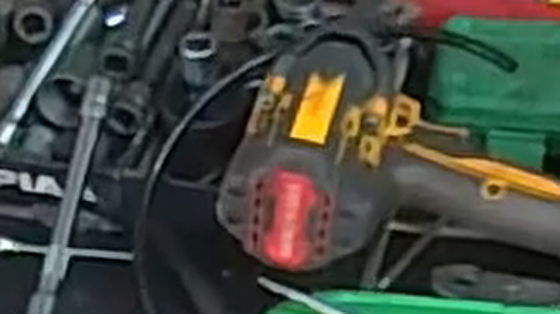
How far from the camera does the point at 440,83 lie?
80.0 centimetres

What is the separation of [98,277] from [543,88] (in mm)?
291

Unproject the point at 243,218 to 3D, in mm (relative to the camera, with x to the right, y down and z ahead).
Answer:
(-19, 31, 652)

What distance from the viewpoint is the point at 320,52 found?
716 mm

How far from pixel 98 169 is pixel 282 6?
0.663 feet

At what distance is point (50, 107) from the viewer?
808 millimetres

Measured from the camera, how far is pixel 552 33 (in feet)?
2.675

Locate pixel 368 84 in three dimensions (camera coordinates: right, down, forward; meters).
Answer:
(0.049, -0.040, 0.705)

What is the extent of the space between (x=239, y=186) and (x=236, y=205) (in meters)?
0.014

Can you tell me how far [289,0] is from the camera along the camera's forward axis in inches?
35.04

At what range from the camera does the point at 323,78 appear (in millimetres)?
684

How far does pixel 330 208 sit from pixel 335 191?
0.036ft

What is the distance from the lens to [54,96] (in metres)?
0.812

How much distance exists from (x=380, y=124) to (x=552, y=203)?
10.0 centimetres

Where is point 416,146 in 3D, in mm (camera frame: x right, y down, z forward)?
(74, -6, 691)

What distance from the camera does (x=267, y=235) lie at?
65.7 cm

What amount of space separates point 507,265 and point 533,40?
0.609 ft

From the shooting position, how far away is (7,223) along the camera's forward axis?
769 mm
